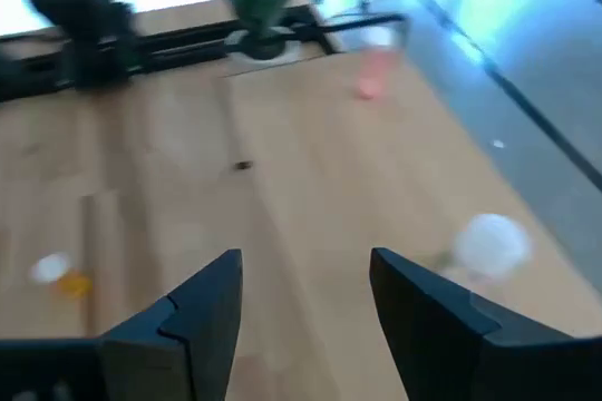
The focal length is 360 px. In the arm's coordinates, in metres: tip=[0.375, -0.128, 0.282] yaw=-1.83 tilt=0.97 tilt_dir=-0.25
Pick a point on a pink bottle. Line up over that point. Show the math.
Pink bottle: at (380, 54)
Where the gripper would land: (290, 392)
Error right in the image ~ 0.079 m
Error up in the image ~ 0.244 m
Image right, in the arm's axes = (cos(yaw), sin(yaw)) = (cos(-1.83), sin(-1.83)) = (-0.256, -0.967)
Image up, in the arm's axes = (-sin(yaw), cos(yaw)) = (0.967, -0.256)
Move = error right * image right + error up * image up = 0.079 * (-0.256, -0.967) + 0.244 * (0.967, -0.256) = (0.216, -0.139) m
New position = tip + move = (0.375, -0.128) + (0.216, -0.139) = (0.591, -0.267) m
Distance to move = sqrt(0.216**2 + (-0.139)**2) = 0.257 m
Lined up already (within 0.02 m)? 0.257 >= 0.02, so no
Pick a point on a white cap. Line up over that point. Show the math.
White cap: at (51, 267)
Where the gripper would land: (290, 392)
Error right in the image ~ -0.232 m
Error up in the image ~ 0.097 m
Image right, in the arm's axes = (cos(yaw), sin(yaw)) = (cos(-1.83), sin(-1.83)) = (-0.256, -0.967)
Image up, in the arm's axes = (-sin(yaw), cos(yaw)) = (0.967, -0.256)
Move = error right * image right + error up * image up = -0.232 * (-0.256, -0.967) + 0.097 * (0.967, -0.256) = (0.153, 0.200) m
New position = tip + move = (0.375, -0.128) + (0.153, 0.200) = (0.528, 0.072) m
Distance to move = sqrt(0.153**2 + 0.200**2) = 0.252 m
Lined up already (within 0.02 m)? 0.252 >= 0.02, so no
